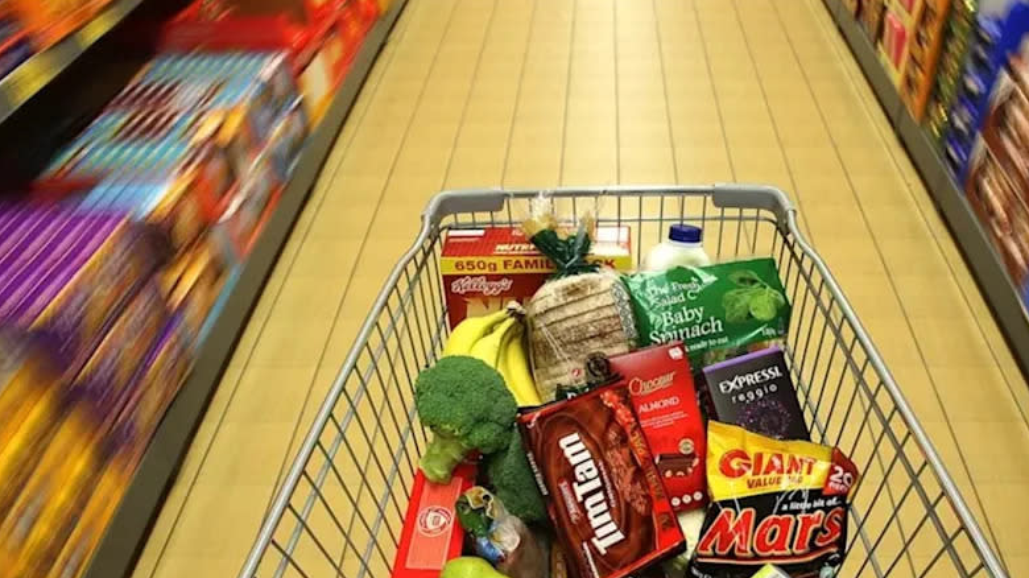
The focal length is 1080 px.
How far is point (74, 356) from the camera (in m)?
1.410
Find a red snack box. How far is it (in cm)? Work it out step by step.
Position in the image: (602, 484)
Edge pixels: (570, 400), (631, 572)
Size in the image = √((631 − 570)² + (572 − 400)²) = 182 px
True size ≈ 16.7 cm
Distance from the camera = focal length × true size ÷ size in the image = 1080 × 16.7 ÷ 182 = 99.1 cm
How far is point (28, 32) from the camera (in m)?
1.389
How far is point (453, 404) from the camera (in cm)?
103.7
